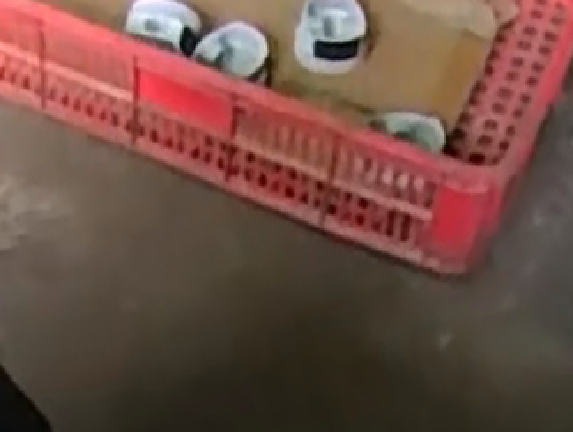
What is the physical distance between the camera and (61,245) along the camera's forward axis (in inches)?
50.04

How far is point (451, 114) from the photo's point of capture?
1.377 meters

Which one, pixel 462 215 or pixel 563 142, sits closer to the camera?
pixel 462 215

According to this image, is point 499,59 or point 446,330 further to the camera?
point 499,59

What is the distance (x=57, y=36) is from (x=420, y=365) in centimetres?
44.9

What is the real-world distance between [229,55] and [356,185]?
0.211 m

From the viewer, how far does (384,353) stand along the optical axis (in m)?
1.255

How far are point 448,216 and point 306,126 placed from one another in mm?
149

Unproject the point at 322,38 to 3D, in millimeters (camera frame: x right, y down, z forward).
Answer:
(37, -181, 1401)

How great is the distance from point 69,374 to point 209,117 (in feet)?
0.877

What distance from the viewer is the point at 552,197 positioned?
4.507ft

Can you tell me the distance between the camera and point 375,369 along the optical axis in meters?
1.254

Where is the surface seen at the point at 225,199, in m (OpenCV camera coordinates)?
(-0.057, -0.016, 1.299)

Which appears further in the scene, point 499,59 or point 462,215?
point 499,59

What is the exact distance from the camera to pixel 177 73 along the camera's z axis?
1.255 meters

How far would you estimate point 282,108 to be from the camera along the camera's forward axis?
1.231 m

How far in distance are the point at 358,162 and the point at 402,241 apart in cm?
9.2

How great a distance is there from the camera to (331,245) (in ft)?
4.208

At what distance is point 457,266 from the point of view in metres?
1.259

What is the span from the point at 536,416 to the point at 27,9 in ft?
1.942

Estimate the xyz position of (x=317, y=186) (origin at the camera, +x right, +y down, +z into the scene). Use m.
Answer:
(0.028, -0.027, 1.280)
